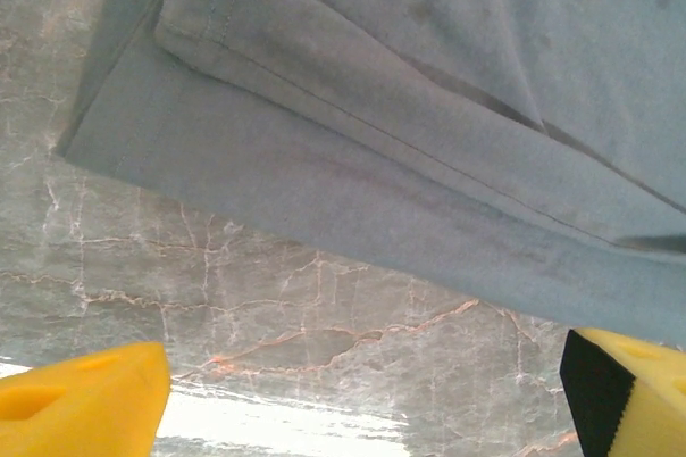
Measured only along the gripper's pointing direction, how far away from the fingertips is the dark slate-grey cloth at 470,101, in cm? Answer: 14.1 centimetres.
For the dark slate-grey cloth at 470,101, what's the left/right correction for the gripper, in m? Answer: 0.050 metres right.
